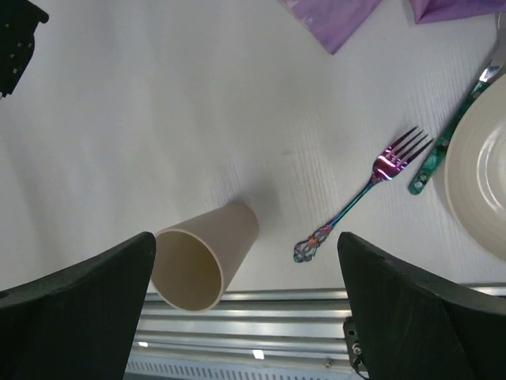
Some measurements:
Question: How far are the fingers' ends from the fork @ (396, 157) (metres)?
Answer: About 0.225 metres.

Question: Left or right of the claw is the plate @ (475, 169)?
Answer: Right.

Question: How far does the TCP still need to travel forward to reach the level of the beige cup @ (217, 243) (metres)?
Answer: About 0.066 metres.

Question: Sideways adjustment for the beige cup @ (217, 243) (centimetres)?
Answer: Left by 2.9 centimetres.

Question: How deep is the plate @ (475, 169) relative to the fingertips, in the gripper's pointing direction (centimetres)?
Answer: About 12.1 centimetres.

